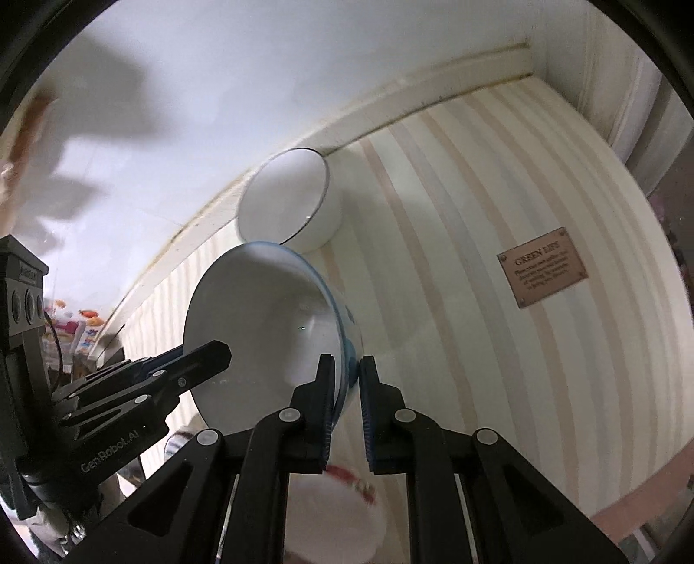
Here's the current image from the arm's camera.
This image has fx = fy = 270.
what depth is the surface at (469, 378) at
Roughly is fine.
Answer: 20 cm.
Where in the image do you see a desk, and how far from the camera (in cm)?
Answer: (455, 218), 22 cm
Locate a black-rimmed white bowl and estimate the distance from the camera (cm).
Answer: (286, 204), 31 cm
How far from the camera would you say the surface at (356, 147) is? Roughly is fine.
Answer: 29 cm.
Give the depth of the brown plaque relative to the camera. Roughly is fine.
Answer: 18 cm.
